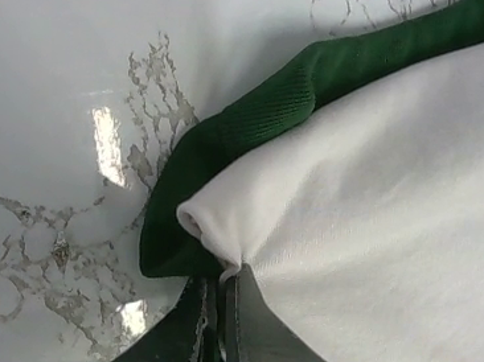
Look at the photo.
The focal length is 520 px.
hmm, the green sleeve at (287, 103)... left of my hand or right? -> For the green sleeve at (287, 103), it's right.
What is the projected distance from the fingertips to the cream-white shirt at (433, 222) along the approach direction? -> 2.7 cm or so.
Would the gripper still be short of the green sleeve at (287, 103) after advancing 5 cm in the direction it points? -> No.
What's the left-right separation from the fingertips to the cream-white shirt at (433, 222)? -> Approximately 7.1 cm to the right.
